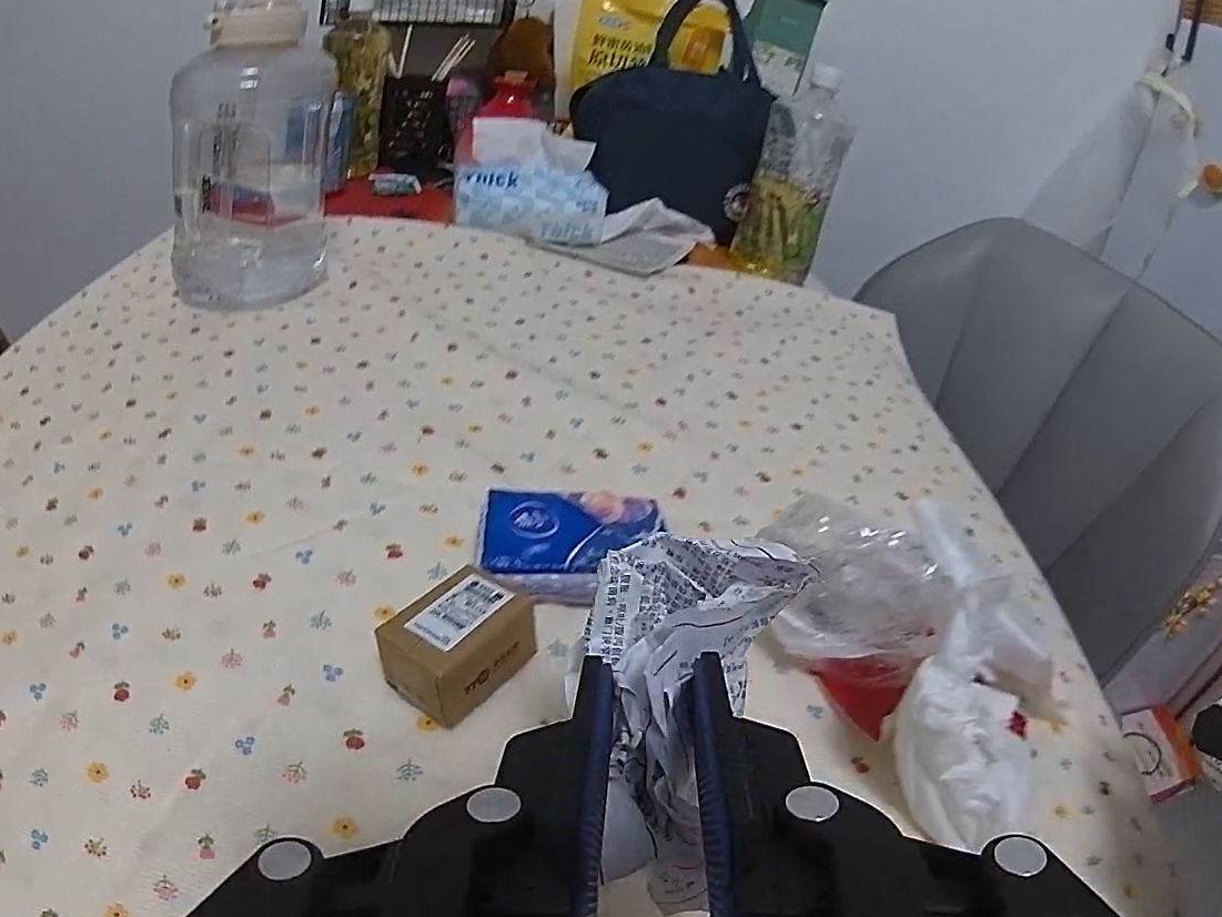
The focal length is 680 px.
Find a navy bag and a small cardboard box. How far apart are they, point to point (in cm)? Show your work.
Navy bag: at (674, 135), depth ≈ 64.6 cm
Small cardboard box: at (457, 642), depth ≈ 20.4 cm
Offset in the image plane ≈ 43.9 cm
Depth offset = 64.6 − 20.4 = 44.2 cm
Total distance = √(offset in the image plane² + depth offset²) = √(43.9² + 44.2²) = 62.3 cm
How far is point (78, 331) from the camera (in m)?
0.336
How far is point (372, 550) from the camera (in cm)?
26.3
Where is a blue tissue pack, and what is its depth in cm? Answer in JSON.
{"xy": [544, 546], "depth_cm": 25.9}
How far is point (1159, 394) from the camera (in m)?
0.536
